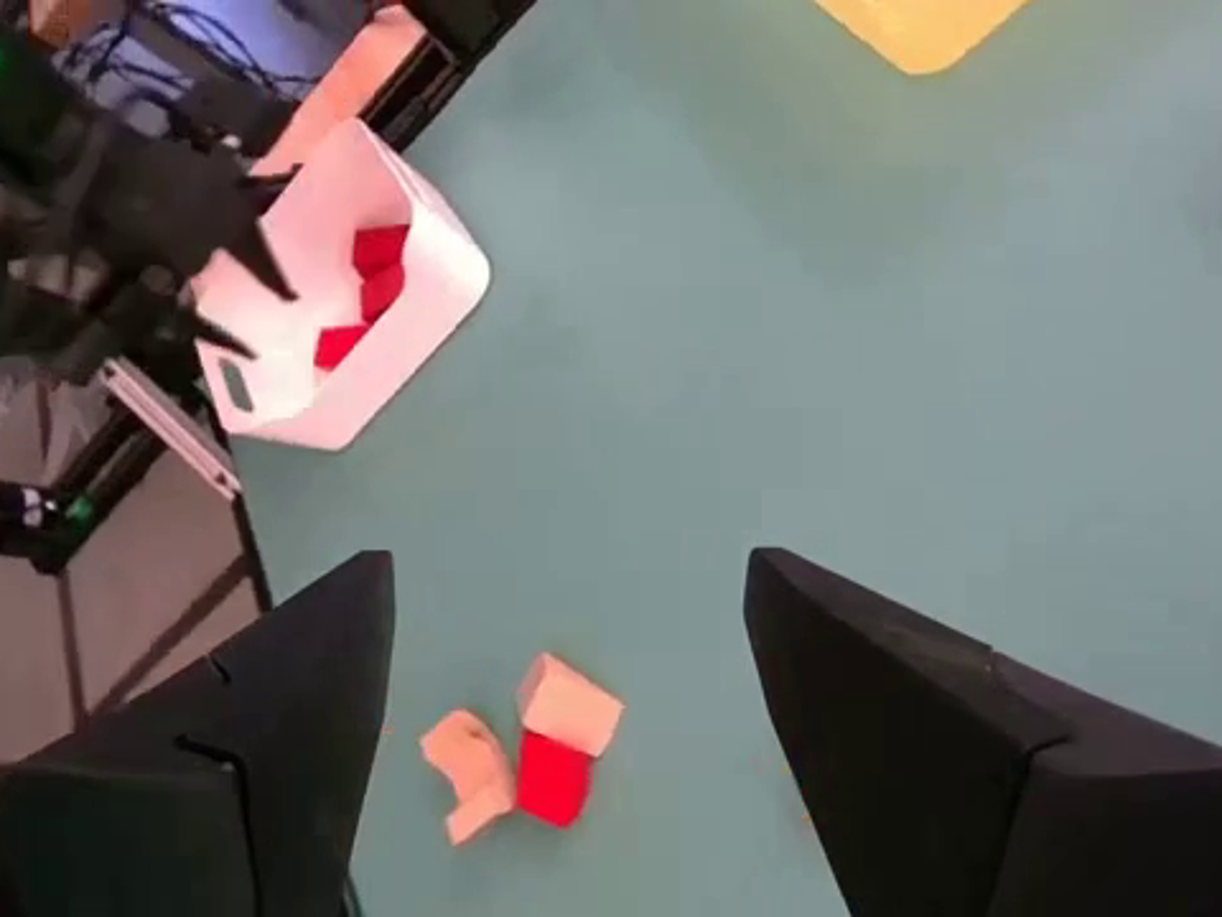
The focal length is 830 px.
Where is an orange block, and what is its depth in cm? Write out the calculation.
Pixel: (571, 711)
Edge pixels: (550, 737), (586, 678)
Span in the image = √((586 - 550)² + (737 - 678)²) = 69 px
Actual span ≈ 3.3 cm
Depth = focal length × actual span / span in the image = 830 × 3.3 / 69 = 39.7 cm
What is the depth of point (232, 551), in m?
2.108
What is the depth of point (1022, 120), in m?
0.360
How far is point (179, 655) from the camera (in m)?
2.146
